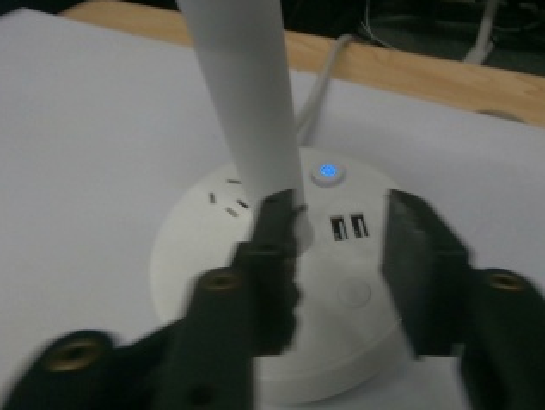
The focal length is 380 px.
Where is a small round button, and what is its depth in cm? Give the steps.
Position in the image: (353, 291)
Edge pixels: (337, 292), (370, 292)
Apparent span = 370 − 337 = 33 px
Real span ≈ 1.2 cm
Distance from the camera = focal length × real span / apparent span = 380 × 1.2 / 33 = 13.8 cm
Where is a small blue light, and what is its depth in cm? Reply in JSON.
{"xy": [327, 169], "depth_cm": 17.5}
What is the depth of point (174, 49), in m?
0.343
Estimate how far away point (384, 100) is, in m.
0.262
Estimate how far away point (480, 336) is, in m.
0.060
